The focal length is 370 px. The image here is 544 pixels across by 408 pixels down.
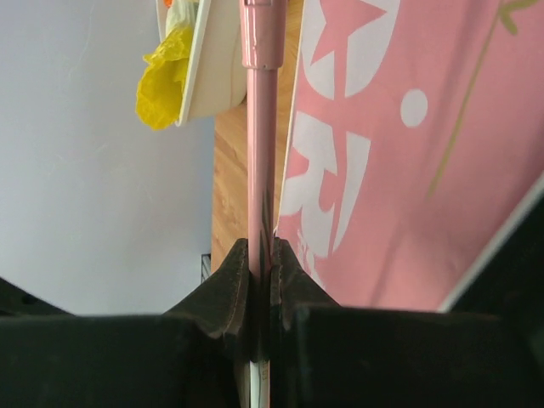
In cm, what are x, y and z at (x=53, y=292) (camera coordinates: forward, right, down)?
(64.8, -39.9, 16.2)

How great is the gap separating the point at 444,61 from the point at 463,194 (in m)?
0.052

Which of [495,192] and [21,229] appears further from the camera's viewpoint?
[21,229]

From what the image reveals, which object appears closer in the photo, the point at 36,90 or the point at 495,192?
the point at 495,192

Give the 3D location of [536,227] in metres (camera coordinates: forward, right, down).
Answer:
(0.117, 0.084, 0.007)

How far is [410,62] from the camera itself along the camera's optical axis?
160 mm

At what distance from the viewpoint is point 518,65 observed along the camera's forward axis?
0.389 feet

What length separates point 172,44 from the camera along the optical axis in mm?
369

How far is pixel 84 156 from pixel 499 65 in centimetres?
59.3

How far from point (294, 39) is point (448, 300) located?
252 mm

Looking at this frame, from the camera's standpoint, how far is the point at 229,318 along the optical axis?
0.235 feet

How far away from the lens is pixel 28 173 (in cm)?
55.8

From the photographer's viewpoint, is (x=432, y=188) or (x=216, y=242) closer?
(x=432, y=188)

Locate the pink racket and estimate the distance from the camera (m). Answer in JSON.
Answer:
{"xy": [262, 127], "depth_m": 0.091}

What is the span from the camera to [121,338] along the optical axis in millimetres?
32

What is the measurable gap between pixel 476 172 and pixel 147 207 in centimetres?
59.7

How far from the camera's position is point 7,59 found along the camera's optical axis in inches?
19.34

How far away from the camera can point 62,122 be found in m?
0.548
